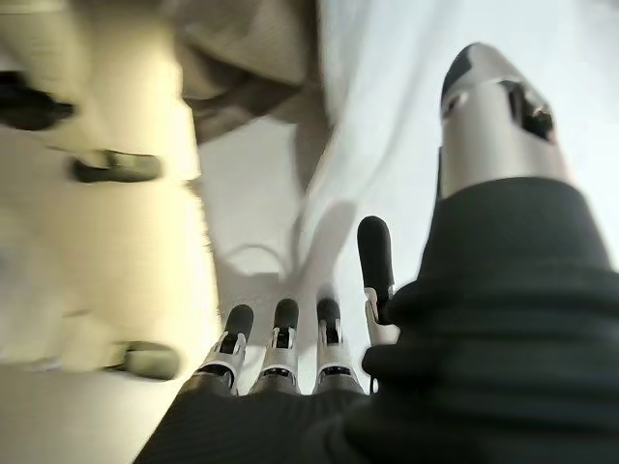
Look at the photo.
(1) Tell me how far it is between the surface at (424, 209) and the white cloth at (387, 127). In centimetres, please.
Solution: 10.0 centimeters.
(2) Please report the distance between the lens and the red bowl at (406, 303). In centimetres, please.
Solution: Not in frame.
